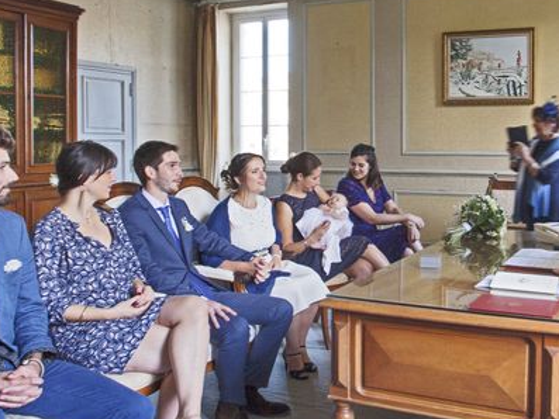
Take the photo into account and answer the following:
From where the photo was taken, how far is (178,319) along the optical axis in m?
2.31

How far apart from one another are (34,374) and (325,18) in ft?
18.3

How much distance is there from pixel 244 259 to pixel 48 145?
2812mm

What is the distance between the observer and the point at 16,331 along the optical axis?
80.3 inches

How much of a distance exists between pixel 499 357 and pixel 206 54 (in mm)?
6163

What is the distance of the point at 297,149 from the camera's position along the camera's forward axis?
7.11 m

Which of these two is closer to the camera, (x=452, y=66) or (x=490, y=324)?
(x=490, y=324)

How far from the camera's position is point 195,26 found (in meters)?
7.55

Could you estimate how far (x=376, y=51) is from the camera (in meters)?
6.55

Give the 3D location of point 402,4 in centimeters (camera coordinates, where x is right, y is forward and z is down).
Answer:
(119, 636, -200)

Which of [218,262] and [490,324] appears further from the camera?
[218,262]

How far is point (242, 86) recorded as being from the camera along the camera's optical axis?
7.65m

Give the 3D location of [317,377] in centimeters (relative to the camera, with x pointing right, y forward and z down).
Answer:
(19, 335, 83)

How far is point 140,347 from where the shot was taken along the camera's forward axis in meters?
2.26

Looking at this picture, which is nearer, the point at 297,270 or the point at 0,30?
the point at 297,270

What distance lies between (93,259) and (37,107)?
3.25m

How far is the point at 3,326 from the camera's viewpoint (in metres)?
1.96

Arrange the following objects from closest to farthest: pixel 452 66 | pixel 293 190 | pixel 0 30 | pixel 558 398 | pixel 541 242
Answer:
pixel 558 398
pixel 541 242
pixel 293 190
pixel 0 30
pixel 452 66

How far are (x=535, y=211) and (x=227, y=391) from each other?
1.86 meters

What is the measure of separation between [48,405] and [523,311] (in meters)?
1.32

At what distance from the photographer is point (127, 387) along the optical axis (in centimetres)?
210

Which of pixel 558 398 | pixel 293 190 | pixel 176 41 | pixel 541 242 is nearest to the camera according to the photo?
pixel 558 398

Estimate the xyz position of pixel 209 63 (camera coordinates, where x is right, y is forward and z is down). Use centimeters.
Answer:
(-77, 738, -160)
